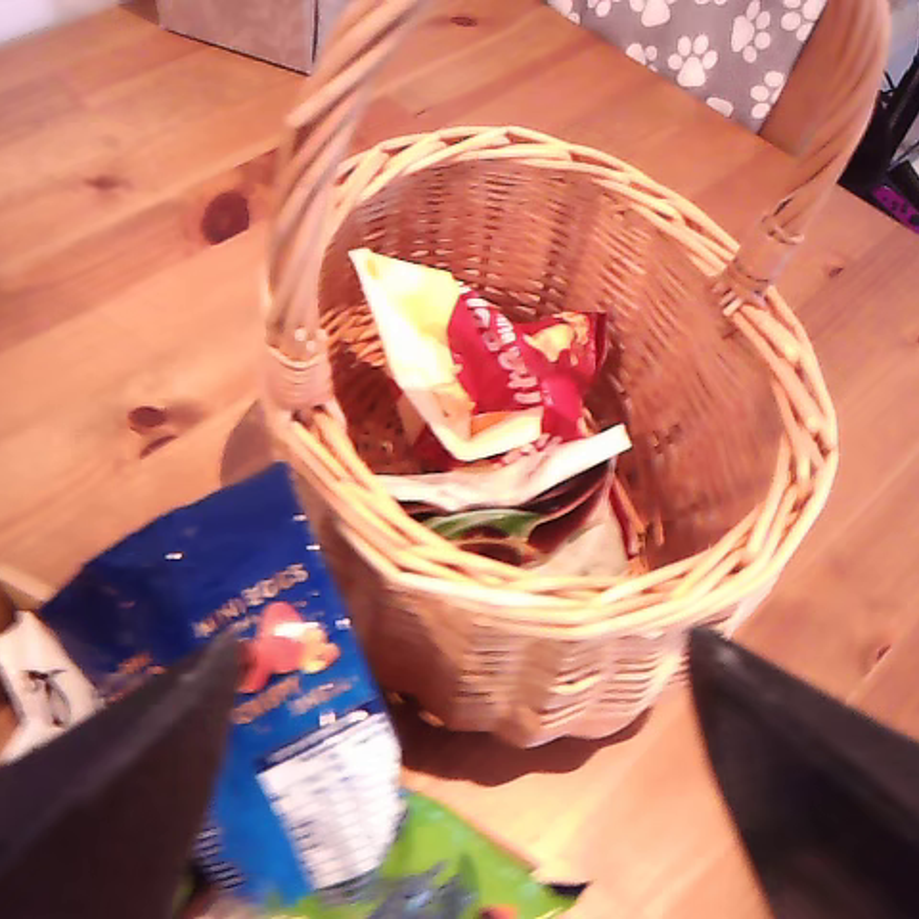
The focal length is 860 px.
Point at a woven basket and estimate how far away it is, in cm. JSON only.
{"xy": [542, 221], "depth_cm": 36.0}
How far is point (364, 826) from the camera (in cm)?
21.5
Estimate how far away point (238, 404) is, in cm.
40.5
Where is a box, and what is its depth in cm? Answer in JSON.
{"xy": [284, 33], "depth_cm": 53.4}
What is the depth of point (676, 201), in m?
0.326
